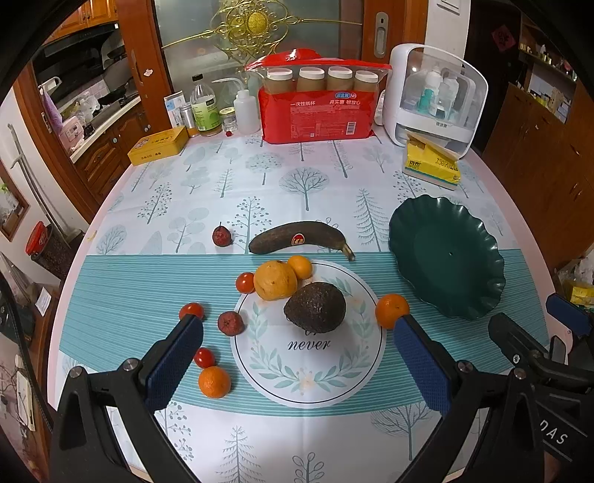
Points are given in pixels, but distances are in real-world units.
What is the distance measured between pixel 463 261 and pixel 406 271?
130 millimetres

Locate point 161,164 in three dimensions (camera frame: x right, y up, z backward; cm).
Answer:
(-36.7, 24.0, -51.6)

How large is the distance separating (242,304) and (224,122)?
1.740 ft

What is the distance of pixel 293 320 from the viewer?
0.832 feet

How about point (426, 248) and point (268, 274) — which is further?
point (426, 248)

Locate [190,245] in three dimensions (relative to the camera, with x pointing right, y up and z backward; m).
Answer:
(-0.176, 0.010, -0.355)

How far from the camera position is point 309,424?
0.21 meters

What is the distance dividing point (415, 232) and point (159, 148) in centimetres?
65.8

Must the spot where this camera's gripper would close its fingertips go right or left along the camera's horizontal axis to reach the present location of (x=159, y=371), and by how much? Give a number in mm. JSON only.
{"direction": "left", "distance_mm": 51}

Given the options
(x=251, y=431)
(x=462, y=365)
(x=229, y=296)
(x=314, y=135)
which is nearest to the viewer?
(x=462, y=365)

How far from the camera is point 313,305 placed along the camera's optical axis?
24.5cm

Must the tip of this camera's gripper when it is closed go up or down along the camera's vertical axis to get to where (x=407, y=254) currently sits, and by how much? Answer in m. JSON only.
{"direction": "up", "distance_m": 0.031}

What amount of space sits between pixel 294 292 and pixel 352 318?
0.272 feet

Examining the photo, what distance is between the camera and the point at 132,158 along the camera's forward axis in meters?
0.51

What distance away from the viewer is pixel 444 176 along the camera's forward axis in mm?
402

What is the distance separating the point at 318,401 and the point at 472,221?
407mm

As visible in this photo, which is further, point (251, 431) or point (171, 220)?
point (171, 220)

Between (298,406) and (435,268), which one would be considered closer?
(298,406)

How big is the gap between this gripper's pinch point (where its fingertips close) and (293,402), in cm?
17.0

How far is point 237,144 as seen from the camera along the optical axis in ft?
1.75

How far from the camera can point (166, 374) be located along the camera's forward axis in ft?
0.23

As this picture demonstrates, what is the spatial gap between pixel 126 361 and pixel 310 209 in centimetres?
35.8

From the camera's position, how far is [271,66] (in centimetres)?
35.0

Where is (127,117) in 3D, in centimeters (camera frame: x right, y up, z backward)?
(-125.0, 99.5, -112.8)

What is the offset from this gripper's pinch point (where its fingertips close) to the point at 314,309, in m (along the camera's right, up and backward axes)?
(0.020, -0.028, -0.113)

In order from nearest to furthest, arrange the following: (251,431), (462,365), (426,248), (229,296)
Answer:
(462,365)
(251,431)
(229,296)
(426,248)

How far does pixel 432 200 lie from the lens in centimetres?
36.6
